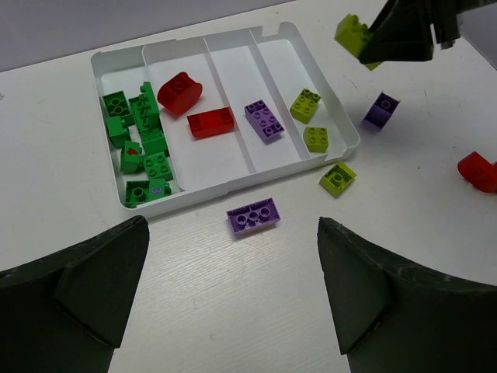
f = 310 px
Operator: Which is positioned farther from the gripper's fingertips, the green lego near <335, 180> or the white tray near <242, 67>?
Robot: The white tray.
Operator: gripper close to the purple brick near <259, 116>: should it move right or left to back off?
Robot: Left.
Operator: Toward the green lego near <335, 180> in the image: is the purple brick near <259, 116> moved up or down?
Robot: Down.
